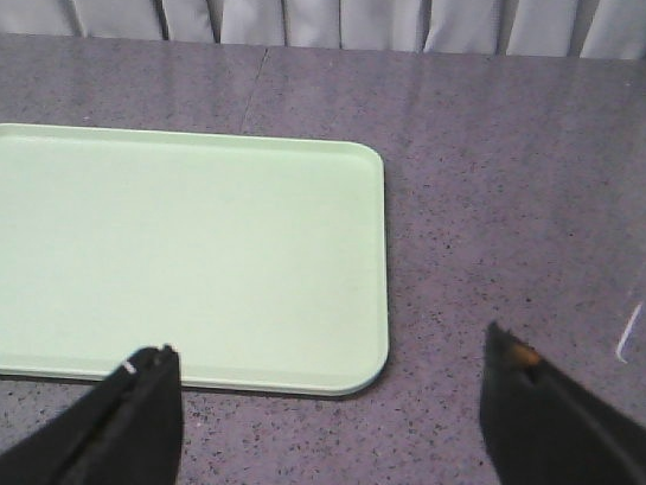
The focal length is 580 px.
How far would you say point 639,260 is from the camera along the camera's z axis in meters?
0.434

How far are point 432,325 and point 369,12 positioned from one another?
17.21 inches

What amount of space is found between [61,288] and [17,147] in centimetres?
19.8

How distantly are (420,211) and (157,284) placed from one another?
0.695 feet

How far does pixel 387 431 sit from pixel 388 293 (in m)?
0.104

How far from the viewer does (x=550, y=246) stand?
1.458ft

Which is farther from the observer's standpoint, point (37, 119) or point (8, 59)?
point (8, 59)

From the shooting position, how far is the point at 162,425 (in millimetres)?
105

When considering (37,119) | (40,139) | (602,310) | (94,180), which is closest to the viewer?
(602,310)

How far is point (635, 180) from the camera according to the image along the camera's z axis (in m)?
0.509

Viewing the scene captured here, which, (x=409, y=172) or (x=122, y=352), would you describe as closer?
(x=122, y=352)

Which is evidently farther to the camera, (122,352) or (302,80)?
(302,80)

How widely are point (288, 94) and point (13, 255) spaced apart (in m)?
0.319

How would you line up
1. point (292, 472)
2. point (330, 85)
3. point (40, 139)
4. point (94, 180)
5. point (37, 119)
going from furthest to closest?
point (330, 85) → point (37, 119) → point (40, 139) → point (94, 180) → point (292, 472)

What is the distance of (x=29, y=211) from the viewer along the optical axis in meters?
0.456

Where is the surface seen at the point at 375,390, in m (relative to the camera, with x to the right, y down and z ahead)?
(0.030, 0.087, 0.346)

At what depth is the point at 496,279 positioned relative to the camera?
416mm

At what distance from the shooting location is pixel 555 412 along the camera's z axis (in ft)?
0.280

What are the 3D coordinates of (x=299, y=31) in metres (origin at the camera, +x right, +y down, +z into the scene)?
(-0.029, -0.256, 0.704)

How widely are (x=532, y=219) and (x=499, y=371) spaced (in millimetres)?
389

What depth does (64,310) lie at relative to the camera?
383 millimetres

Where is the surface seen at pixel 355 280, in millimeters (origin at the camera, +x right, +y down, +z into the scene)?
(22, 26, 409)

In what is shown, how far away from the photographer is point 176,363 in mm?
114
